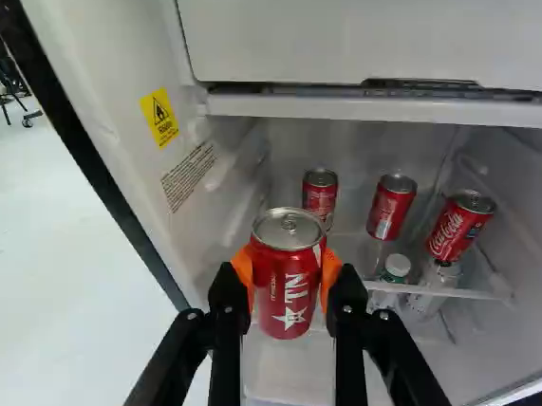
Q: Quick check: how far is the red drink can located at x=287, y=298 from the open fridge located at x=376, y=107, in millimetres?
A: approx. 165 millimetres
Q: Tell me the distance from the camera to pixel x=434, y=196. In millimetres, please.
A: approx. 476 millimetres
Q: Which is further off, the red drink can located at x=287, y=298 or pixel x=464, y=236?
A: pixel x=464, y=236
Q: Compare the depth of pixel x=383, y=202 and the open fridge located at x=376, y=107. Which is farther?
A: pixel x=383, y=202
